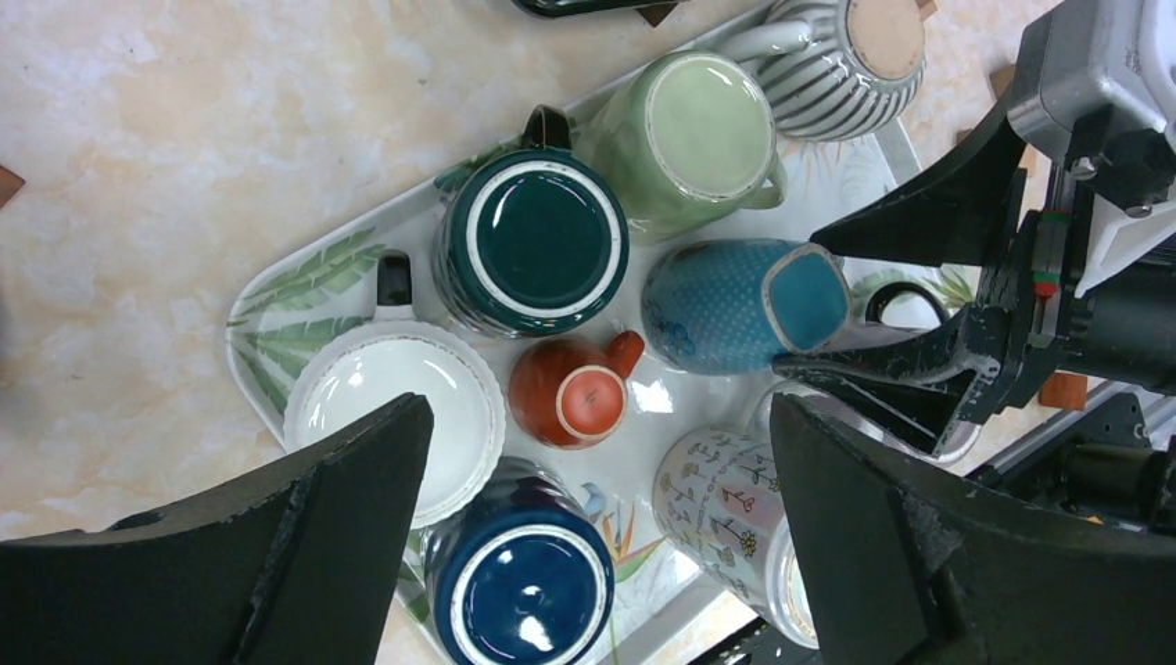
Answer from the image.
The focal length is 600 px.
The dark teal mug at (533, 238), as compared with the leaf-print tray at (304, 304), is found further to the right in the image.
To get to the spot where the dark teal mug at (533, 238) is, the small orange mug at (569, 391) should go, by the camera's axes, 1.4cm to the left, 7.0cm up and 3.6cm back.
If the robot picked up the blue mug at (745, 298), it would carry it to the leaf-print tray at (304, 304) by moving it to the left in the frame.
